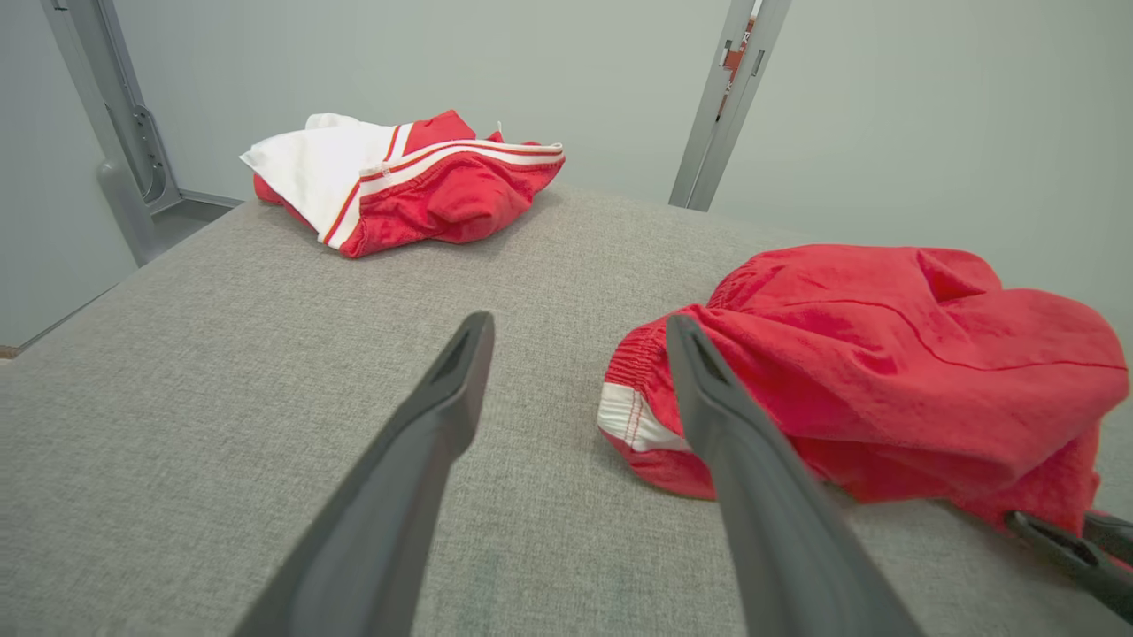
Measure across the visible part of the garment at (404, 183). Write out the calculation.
Actual size ≈ 23.0 cm
Opposite edges: (255, 187), (550, 180)
Size in pixels = √((550 − 255)² + (187 − 180)²) = 295 px
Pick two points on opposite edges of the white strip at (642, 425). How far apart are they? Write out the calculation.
Actual size ≈ 3.9 cm
Opposite edges: (600, 398), (682, 450)
Size in pixels = √((682 − 600)² + (450 − 398)²) = 97 px
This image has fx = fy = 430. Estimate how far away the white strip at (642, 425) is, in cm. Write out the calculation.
Depth = focal length × actual size ÷ size in pixels = 430 × 3.9 ÷ 97 = 17.3 cm
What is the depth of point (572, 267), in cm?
30.4
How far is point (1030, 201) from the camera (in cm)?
67.4
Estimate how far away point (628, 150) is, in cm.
71.6
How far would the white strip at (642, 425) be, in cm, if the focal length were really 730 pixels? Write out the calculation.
Depth = focal length × actual size ÷ size in pixels = 730 × 3.9 ÷ 97 = 29.4 cm
